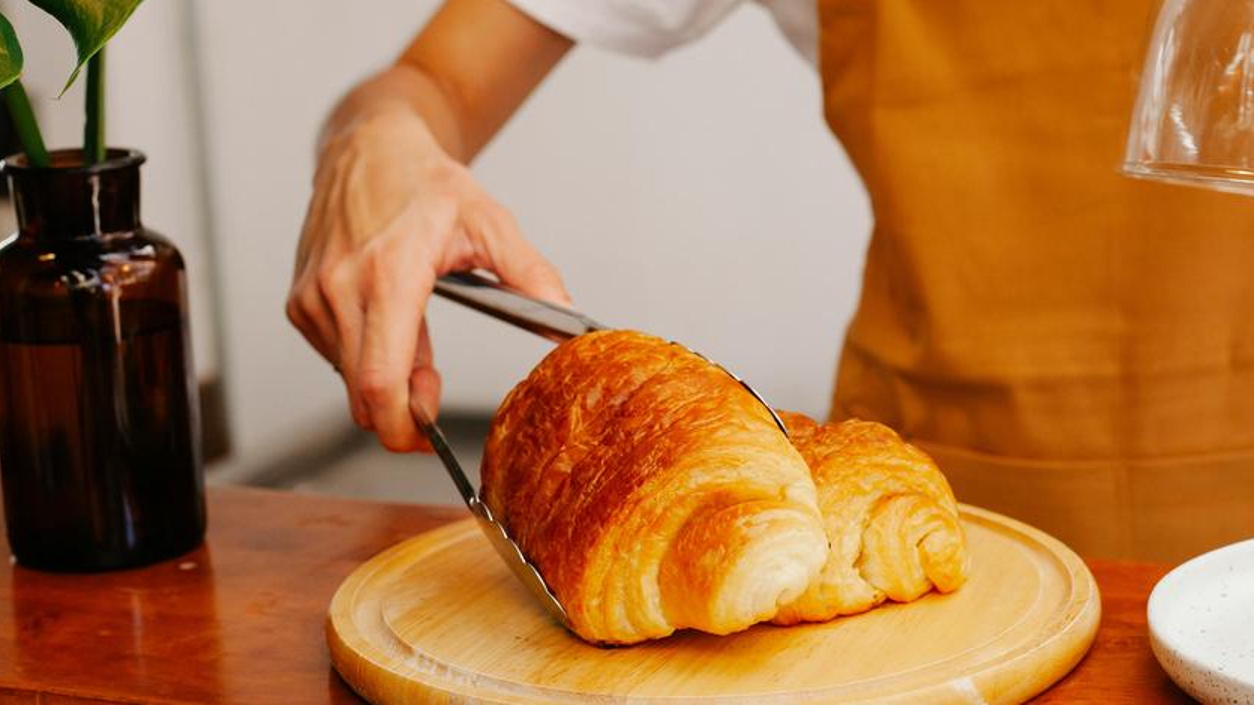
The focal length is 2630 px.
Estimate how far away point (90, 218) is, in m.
1.07
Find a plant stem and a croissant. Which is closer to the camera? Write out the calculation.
Plant stem: pixel (99, 57), depth: about 107.7 cm
Croissant: pixel (651, 489), depth: about 95.2 cm
Comparison: 95.2 < 107.7
Answer: croissant
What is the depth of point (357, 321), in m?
1.11
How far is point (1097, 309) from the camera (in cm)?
131.6
